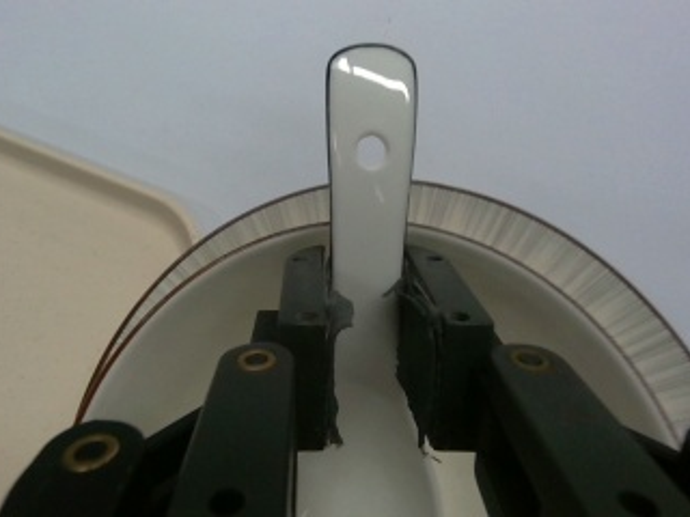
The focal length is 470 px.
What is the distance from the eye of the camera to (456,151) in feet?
0.703

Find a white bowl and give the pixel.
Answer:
[192, 332]

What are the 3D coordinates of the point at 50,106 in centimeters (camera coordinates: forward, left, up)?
(21.5, 14.0, 7.2)

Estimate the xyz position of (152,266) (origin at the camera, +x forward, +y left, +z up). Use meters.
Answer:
(0.177, 0.075, -0.003)

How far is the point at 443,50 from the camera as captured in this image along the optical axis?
0.244m

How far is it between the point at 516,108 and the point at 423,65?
1.98 inches

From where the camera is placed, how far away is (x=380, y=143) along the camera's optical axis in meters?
0.088

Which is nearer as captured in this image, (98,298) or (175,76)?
(98,298)

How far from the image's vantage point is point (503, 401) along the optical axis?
0.217ft

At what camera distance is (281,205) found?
0.154 meters

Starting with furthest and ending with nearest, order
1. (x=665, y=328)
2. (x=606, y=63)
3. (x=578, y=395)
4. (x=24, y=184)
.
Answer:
(x=606, y=63) → (x=24, y=184) → (x=665, y=328) → (x=578, y=395)

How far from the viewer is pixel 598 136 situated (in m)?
0.223

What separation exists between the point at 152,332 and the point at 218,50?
17.3 centimetres

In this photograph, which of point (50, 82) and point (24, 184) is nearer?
point (24, 184)

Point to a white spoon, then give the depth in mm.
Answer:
[367,110], 85 mm

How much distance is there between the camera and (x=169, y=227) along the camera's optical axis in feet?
0.601

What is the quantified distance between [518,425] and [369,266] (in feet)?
0.138

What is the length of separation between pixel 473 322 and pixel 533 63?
21.4cm

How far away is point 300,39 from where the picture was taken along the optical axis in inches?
9.52

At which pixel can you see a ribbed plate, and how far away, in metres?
(559,268), 0.154 metres
